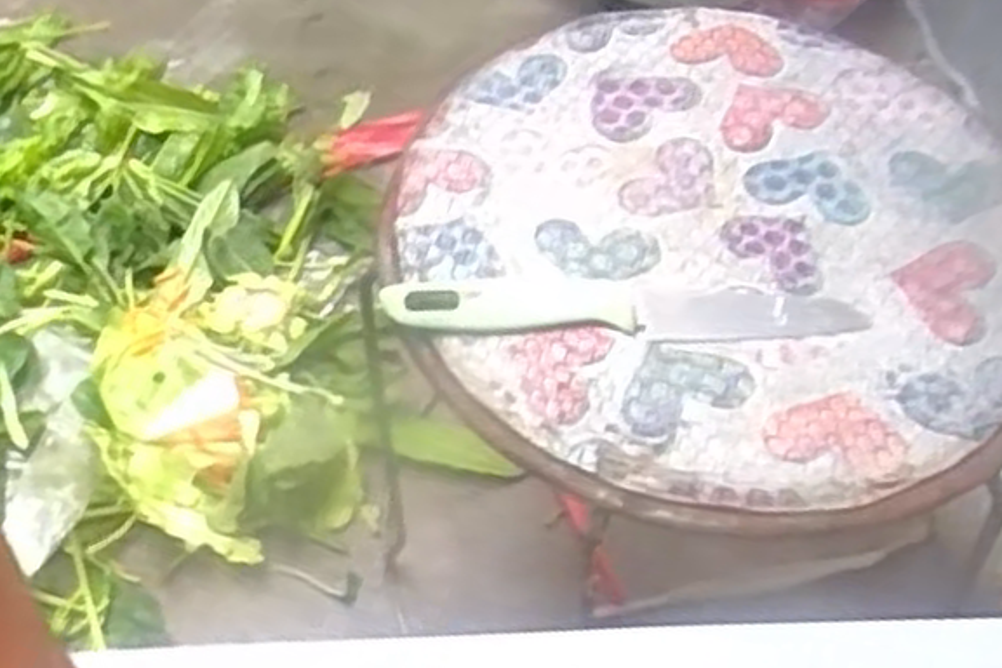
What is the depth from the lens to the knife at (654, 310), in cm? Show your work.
Opposite edges: (376, 300), (870, 322)
Actual size across the line of sight ≈ 22.8 cm
Apparent size = √((870 − 376)² + (322 − 300)²) = 494 px
Focal length ≈ 1260 px
Distance = focal length × actual size ÷ apparent size = 1260 × 22.8 ÷ 494 = 58.2 cm
